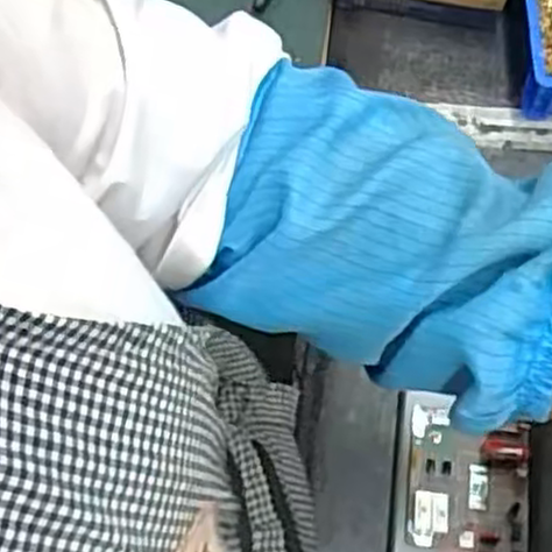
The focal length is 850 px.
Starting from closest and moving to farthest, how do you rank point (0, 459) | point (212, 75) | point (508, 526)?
point (0, 459), point (212, 75), point (508, 526)

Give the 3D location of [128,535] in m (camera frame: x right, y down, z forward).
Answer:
(-0.042, 0.074, 0.252)

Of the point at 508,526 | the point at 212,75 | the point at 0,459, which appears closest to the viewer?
the point at 0,459

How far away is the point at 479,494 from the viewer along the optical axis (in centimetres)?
52.5

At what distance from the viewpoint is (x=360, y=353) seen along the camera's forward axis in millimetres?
326

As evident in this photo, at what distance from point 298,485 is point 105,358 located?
28.0cm

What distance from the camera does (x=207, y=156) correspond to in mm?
300

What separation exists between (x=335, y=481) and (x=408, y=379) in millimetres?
256

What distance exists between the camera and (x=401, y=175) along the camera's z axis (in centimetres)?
30.5

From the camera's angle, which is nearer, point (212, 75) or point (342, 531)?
point (212, 75)

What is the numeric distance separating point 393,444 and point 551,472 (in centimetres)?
10.2

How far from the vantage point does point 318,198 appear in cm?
30.6

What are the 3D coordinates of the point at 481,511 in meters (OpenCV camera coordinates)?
(0.126, 0.144, 0.519)

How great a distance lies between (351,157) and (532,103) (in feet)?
1.222

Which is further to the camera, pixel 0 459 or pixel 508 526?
pixel 508 526

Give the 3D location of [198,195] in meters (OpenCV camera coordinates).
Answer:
(-0.029, -0.031, 0.328)

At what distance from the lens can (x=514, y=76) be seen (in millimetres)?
659

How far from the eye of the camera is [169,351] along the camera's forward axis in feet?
0.879

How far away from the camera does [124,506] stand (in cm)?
25.0

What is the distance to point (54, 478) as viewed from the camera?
0.229m

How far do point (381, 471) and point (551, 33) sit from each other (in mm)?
347

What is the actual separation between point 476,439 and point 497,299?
0.286m
